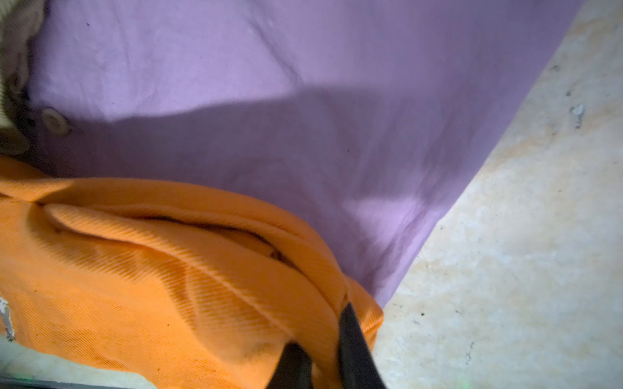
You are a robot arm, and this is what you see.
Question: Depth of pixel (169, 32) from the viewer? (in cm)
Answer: 11.2 centimeters or so.

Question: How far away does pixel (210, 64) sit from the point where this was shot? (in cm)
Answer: About 11.5 centimeters from the camera.

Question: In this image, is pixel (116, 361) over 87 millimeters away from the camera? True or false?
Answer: true

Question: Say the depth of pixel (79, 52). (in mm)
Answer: Roughly 122 millimeters from the viewpoint.

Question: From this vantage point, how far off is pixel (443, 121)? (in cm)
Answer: Looks like 11.4 centimeters.

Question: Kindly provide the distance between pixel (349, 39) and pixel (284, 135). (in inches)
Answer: It comes to 2.1 inches.

